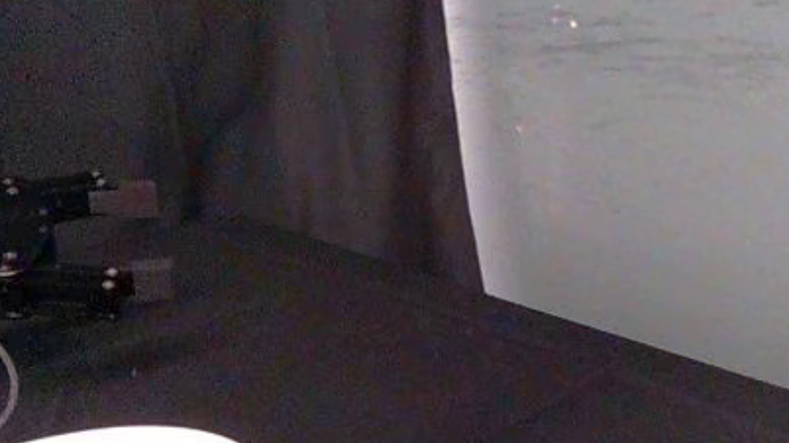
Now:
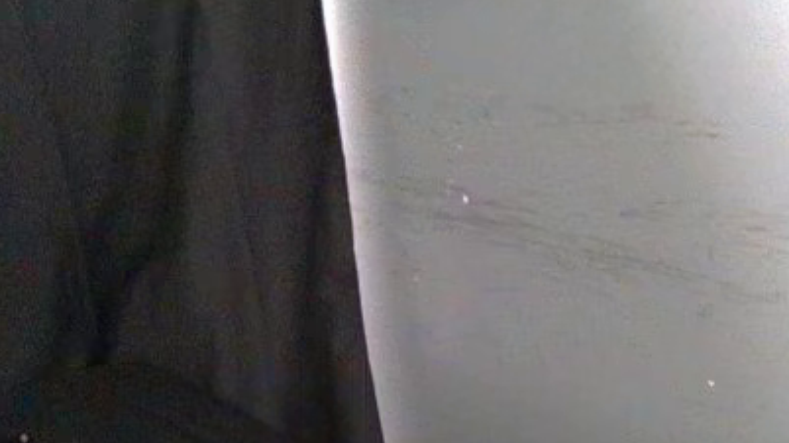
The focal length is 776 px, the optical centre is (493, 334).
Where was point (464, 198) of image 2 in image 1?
[571, 24]
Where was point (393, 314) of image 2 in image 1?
[496, 174]
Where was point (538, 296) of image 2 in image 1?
[657, 123]
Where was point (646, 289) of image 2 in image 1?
[786, 89]
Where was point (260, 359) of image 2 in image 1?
[357, 222]
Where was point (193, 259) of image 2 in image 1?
[286, 112]
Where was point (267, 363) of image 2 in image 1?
[365, 226]
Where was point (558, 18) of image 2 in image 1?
out of view
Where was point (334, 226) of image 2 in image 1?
[431, 65]
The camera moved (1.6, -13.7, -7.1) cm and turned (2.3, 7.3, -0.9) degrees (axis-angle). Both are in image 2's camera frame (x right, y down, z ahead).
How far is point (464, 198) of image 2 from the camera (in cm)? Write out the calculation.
In image 1: (571, 24)
Lens distortion: small
With the camera's turn undone = (571, 24) rotated by (-2.3, -7.3, 0.9) degrees = (476, 61)
Shift in y = 61 - 198 = -137 px
Pixels from centre = 61 - 334 = -273 px
Depth = (focal length × move down - pixels from centre × move ahead) / shift = (776 × (-13.7) - (-273) × (-7.1)) / (-137) = (-10631.2 - 1938.3) / (-137) = -12569.5 / (-137) = 91.7 cm
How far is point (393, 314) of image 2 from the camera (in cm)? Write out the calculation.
In image 1: (496, 174)
Lens distortion: small
With the camera's turn undone = (496, 174) rotated by (-2.3, -7.3, 0.9) degrees = (399, 204)
Shift in y = 204 - 314 = -110 px
Pixels from centre = 204 - 334 = -130 px
Depth = (focal length × move down - pixels from centre × move ahead) / shift = (776 × (-13.7) - (-130) × (-7.1)) / (-110) = (-10631.2 - 923) / (-110) = -11554.2 / (-110) = 105.0 cm
